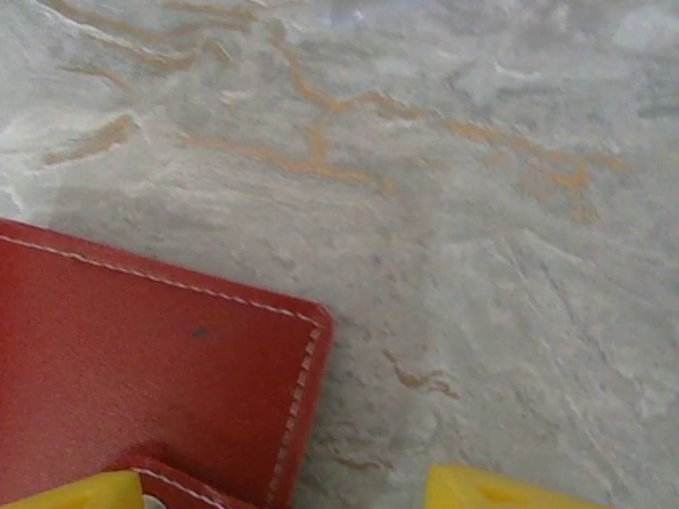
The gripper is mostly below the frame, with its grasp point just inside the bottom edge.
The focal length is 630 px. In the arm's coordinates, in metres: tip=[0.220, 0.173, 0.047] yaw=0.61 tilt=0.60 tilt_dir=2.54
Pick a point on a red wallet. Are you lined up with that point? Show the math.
Red wallet: pixel (106, 358)
Going straight down, the gripper lands at: (323, 454)
Error right in the picture ≈ -0.041 m
Error up in the picture ≈ 0.020 m
Picture right, in the arm's axes = (cos(yaw), sin(yaw)) = (cos(0.61), sin(0.61)) = (0.820, 0.573)
Picture up, in the arm's axes = (-sin(yaw), cos(yaw)) = (-0.573, 0.820)
Move = error right × picture right + error up × picture up = -0.041 × (0.820, 0.573) + 0.020 × (-0.573, 0.820) = (-0.045, -0.007) m
Goal = tip + move = (0.220, 0.173) + (-0.045, -0.007) = (0.175, 0.166) m
Distance to move = √((-0.045)² + (-0.007)²) = 0.046 m
Lined up (within 0.02 m)? 0.046 ≥ 0.02, so no
